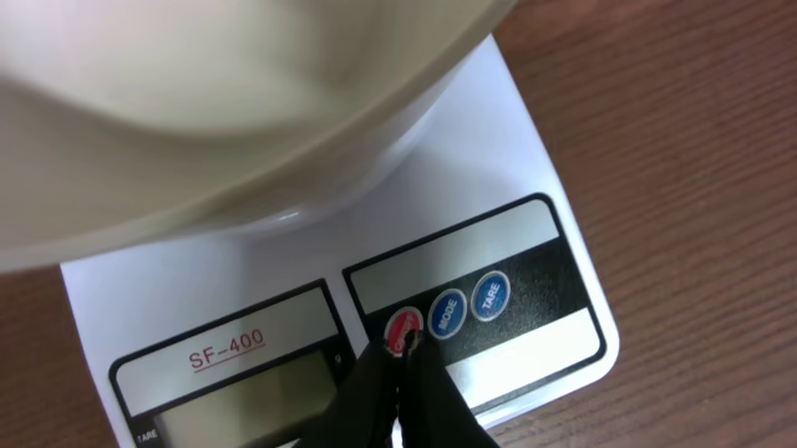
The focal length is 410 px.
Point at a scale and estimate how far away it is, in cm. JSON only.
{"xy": [231, 319], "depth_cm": 11.7}
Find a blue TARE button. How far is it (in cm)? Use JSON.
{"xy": [491, 293], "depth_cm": 12.2}
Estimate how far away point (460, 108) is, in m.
0.126
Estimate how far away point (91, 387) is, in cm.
13.4
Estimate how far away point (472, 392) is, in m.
0.121
